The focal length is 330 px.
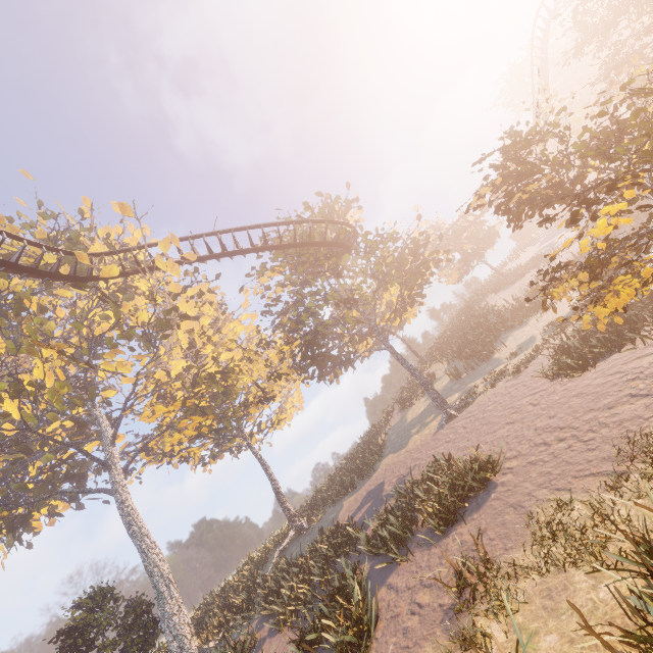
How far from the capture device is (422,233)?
24938mm

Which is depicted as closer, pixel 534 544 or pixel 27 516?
pixel 534 544

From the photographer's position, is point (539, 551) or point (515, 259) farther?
point (515, 259)

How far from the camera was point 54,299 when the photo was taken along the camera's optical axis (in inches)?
965

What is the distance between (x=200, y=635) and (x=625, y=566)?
2408 centimetres

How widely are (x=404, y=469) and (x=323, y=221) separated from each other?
627 inches

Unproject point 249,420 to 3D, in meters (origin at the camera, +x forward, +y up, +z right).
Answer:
(27.95, -8.08, -6.60)

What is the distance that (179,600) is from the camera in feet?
58.0

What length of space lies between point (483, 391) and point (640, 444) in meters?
13.3

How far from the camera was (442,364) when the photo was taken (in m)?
35.4

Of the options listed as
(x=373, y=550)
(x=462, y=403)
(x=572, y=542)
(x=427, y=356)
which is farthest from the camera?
(x=427, y=356)

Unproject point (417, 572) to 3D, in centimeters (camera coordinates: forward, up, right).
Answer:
(963, -727, 269)

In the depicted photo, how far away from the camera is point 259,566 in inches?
991

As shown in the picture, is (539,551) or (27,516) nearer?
(539,551)

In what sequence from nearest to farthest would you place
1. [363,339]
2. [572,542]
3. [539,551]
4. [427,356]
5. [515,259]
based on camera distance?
[572,542]
[539,551]
[363,339]
[427,356]
[515,259]

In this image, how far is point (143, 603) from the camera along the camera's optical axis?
56.2 ft

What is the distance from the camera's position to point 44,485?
82.6 ft

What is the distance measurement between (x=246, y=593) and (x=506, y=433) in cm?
2006

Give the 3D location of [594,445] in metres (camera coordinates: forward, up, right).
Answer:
(9.16, -3.34, 7.52)

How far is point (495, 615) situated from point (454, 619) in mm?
1182

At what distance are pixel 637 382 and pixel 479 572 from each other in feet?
24.7

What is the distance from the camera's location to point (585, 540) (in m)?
6.74

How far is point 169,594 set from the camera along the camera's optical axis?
17641 mm
